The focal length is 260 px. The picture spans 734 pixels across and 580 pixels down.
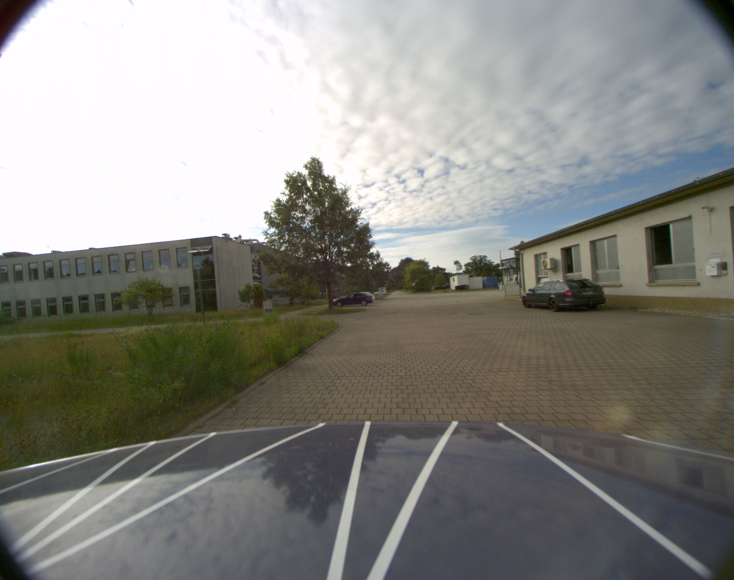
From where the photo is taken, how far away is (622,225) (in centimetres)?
1122

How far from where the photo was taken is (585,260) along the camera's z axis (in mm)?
13585

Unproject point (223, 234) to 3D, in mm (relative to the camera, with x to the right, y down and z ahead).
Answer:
(-20057, -8089, 35587)

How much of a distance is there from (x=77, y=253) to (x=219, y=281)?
53.3 ft

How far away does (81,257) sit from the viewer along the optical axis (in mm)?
27161

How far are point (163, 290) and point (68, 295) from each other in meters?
13.6

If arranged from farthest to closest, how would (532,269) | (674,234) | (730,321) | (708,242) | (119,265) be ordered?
1. (119,265)
2. (532,269)
3. (674,234)
4. (708,242)
5. (730,321)

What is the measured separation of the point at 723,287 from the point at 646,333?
12.8ft

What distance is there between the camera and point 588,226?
12661 mm

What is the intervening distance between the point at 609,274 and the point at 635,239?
216 cm

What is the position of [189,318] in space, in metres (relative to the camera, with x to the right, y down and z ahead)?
(-14.72, 2.08, 21.26)

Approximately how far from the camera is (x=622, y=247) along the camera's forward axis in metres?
11.3

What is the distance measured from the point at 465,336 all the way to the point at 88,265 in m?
37.8

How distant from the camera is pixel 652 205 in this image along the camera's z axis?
9.49 meters

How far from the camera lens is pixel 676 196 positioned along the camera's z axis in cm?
856

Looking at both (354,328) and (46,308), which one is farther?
(46,308)

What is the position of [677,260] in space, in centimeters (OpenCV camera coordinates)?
(1108, -117, 923)

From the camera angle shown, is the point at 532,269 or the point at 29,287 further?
the point at 29,287

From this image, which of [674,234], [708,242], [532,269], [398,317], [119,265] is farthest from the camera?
[119,265]

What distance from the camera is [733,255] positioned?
7619mm

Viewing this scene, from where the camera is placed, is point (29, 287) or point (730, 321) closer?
point (730, 321)

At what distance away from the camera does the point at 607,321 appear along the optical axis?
361 inches

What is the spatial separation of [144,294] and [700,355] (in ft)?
99.7
